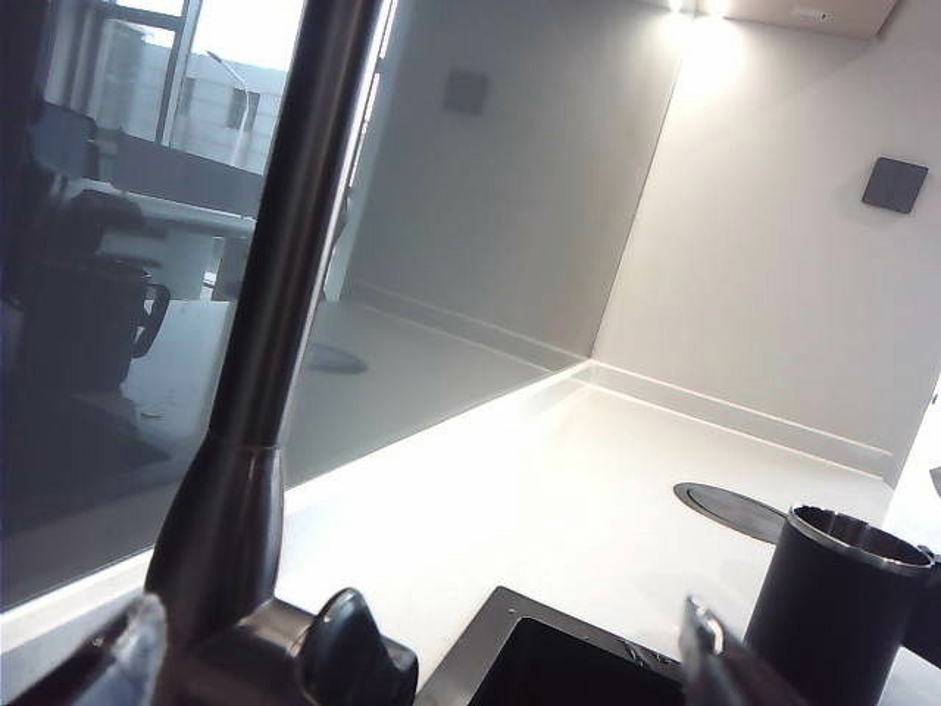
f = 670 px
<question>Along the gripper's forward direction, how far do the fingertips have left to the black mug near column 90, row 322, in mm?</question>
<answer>Around 155 mm forward.</answer>
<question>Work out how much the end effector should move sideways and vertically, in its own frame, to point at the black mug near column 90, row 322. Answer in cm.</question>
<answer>You'd move 13.7 cm to the left and 3.0 cm down.</answer>
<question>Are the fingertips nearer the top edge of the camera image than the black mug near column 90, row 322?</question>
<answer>No.</answer>
